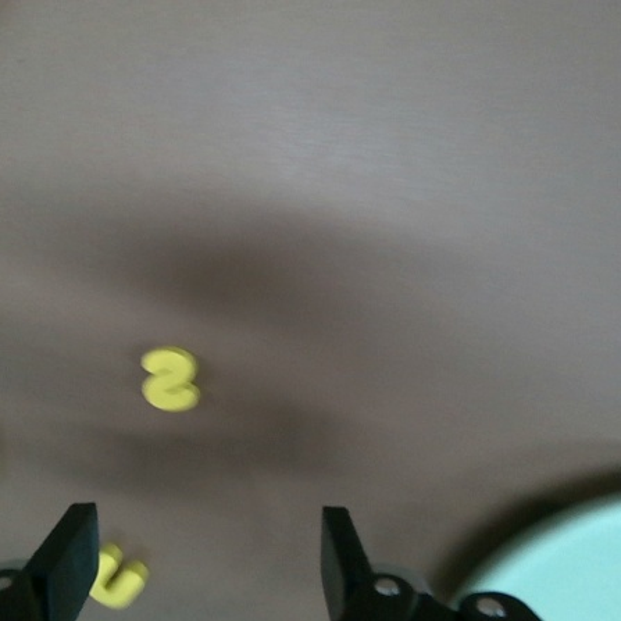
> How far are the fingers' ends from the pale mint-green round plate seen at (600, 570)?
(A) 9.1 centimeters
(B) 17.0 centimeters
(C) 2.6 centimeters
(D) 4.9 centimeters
(B)
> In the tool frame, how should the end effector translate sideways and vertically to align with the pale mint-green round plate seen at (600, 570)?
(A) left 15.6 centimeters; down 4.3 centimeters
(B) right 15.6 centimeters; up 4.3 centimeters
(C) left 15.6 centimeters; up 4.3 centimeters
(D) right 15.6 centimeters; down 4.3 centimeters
(D)
